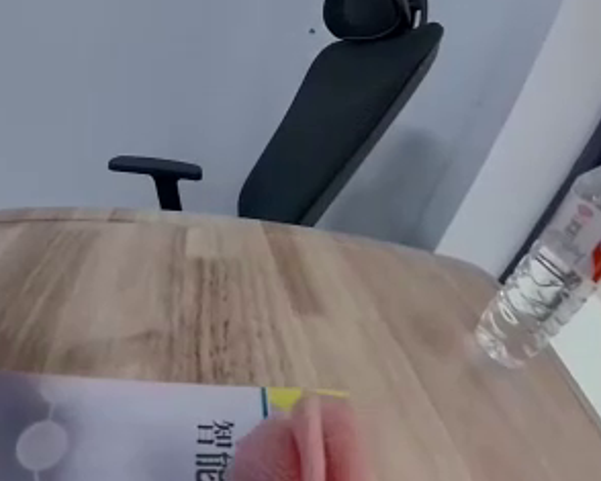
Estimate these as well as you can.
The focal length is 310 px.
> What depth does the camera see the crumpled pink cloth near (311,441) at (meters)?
About 0.092 meters from the camera.
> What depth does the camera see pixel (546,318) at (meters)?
About 0.212 meters from the camera.
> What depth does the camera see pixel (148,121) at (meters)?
About 1.346 meters from the camera.
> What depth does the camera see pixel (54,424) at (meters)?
About 0.090 meters from the camera.
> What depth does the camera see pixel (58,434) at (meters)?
About 0.087 meters from the camera.
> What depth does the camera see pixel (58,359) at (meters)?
About 0.133 meters from the camera.
